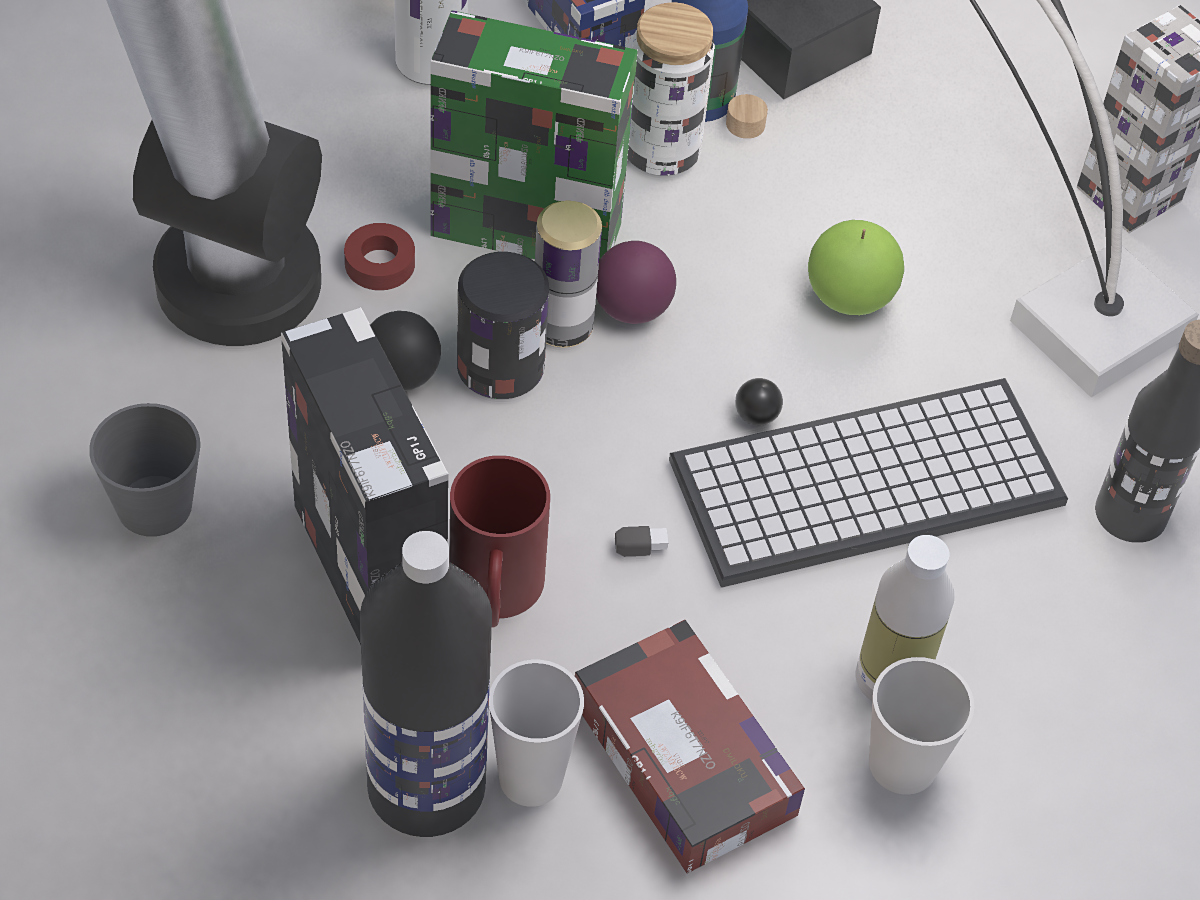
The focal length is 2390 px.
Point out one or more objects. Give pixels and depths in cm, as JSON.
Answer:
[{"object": "cup", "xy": [535, 714], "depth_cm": 175.6}]

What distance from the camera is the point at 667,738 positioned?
175.9 centimetres

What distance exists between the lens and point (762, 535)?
1.905m

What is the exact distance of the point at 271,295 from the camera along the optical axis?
2.000m

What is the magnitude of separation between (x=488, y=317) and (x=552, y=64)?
0.699 feet

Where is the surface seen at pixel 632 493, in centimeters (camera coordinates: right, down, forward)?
(2.6, 3.5, 194.3)

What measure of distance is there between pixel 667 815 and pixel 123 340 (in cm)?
63.8

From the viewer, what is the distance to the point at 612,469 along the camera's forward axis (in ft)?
6.419

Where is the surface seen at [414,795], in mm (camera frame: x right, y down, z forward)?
(-132, 246, 1699)

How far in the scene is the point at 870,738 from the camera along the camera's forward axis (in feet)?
5.834

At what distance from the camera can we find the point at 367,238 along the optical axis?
206.5cm

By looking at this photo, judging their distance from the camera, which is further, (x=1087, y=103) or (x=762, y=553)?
(x=1087, y=103)

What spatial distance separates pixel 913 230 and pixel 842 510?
332 mm

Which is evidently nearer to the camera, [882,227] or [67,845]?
[67,845]

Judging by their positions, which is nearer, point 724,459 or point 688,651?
point 688,651

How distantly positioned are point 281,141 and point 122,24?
23.3 cm

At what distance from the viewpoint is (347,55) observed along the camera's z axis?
2.222m

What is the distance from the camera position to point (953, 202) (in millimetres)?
2155
